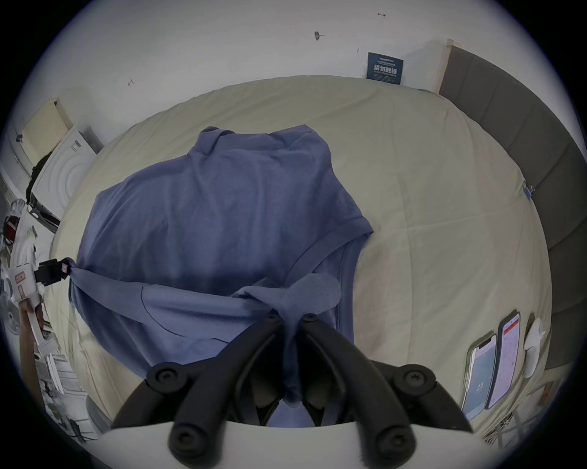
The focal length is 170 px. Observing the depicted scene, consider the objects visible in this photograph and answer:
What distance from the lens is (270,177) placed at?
0.189 meters

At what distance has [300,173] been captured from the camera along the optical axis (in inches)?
7.36

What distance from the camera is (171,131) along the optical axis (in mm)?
355

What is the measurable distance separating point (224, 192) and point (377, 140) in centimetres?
25.5

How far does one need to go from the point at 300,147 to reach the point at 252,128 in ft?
0.495

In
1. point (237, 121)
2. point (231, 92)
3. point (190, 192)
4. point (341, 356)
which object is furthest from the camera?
point (231, 92)

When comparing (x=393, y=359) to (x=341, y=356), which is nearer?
(x=341, y=356)

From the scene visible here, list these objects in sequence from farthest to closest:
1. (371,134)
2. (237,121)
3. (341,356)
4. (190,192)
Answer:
(237,121)
(371,134)
(190,192)
(341,356)

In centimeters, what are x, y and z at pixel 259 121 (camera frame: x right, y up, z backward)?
(-6.8, 22.9, -29.7)

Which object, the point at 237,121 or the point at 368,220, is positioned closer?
the point at 368,220

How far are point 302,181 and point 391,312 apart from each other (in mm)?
167

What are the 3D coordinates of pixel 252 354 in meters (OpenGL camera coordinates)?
(-0.017, -0.050, -0.060)

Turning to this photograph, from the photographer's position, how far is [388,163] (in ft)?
0.726

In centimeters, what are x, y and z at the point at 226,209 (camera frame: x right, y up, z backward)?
(-7.5, 2.9, -18.4)

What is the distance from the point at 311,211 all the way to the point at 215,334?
0.505ft

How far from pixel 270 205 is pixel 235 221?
0.042 metres

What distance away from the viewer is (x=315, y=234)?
0.562 ft

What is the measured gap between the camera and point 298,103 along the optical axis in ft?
1.063

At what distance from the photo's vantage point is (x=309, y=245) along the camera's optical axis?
0.168 m

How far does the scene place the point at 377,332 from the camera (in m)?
0.139

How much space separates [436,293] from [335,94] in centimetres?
47.8

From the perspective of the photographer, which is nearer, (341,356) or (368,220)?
(341,356)

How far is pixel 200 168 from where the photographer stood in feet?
0.675
